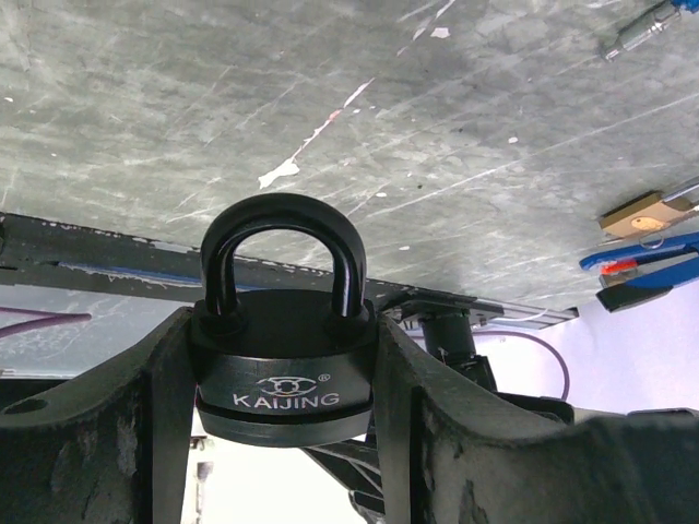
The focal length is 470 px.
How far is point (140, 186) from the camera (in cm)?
30.7
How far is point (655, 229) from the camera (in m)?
0.420
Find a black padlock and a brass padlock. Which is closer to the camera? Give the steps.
Black padlock: pixel (283, 343), depth ≈ 12.7 cm
Brass padlock: pixel (656, 210), depth ≈ 39.0 cm
Comparison: 12.7 < 39.0
Closer: black padlock
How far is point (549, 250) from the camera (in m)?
0.489
